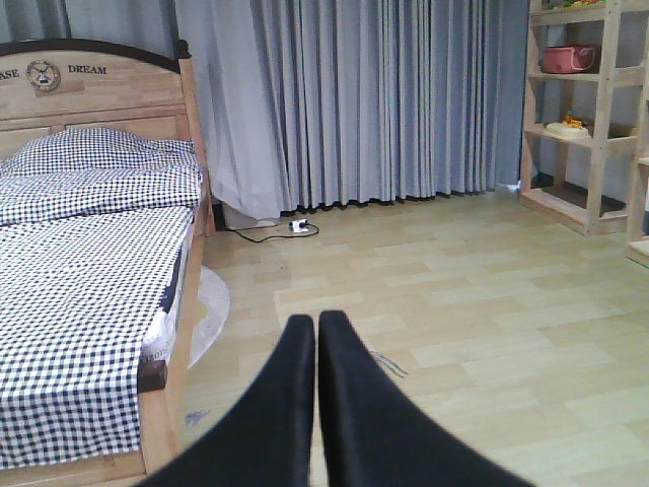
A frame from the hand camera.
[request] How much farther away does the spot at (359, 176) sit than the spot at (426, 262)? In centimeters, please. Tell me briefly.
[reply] 84 centimeters, approximately.
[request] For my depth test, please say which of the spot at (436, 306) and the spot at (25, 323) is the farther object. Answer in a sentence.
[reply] The spot at (436, 306) is deeper.
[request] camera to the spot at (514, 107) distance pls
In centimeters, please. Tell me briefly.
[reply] About 336 centimeters.
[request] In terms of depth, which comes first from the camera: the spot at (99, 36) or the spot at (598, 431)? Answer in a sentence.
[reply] That's the spot at (598, 431).
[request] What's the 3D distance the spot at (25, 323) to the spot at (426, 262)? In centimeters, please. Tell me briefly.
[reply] 181 centimeters or so.
